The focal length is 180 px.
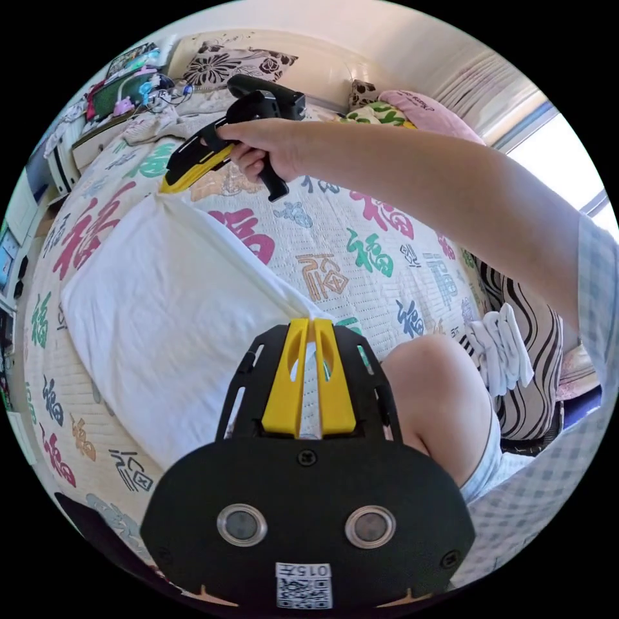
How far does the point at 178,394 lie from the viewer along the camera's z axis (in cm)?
16.9

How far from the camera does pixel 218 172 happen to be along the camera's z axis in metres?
0.296

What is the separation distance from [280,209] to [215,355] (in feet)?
0.921

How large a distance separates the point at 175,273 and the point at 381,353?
0.341 meters

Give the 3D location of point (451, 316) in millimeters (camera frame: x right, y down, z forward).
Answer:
(383, 4, 414)

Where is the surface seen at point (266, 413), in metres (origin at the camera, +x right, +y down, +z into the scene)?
(-0.018, 0.039, 0.063)

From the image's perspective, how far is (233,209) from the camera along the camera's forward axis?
27.5 centimetres

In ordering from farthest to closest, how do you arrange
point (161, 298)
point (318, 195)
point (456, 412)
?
point (318, 195) > point (161, 298) > point (456, 412)

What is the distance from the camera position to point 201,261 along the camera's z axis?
0.228 metres

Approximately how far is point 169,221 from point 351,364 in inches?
13.81

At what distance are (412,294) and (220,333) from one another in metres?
0.377

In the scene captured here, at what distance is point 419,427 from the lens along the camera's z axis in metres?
0.164

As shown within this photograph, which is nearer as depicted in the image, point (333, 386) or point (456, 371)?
point (333, 386)

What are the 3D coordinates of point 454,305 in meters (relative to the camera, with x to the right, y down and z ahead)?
(0.427, -0.028, 0.443)

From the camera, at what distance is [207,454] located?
0.042 m

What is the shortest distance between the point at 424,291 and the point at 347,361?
400 mm

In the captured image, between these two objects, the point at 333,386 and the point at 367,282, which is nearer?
the point at 333,386

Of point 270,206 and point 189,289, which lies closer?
point 189,289

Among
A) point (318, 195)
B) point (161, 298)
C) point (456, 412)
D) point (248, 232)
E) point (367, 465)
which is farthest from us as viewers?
point (318, 195)

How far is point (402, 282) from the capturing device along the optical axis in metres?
0.361

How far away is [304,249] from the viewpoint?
293 mm

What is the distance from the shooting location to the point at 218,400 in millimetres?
185

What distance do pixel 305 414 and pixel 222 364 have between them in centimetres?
12.5
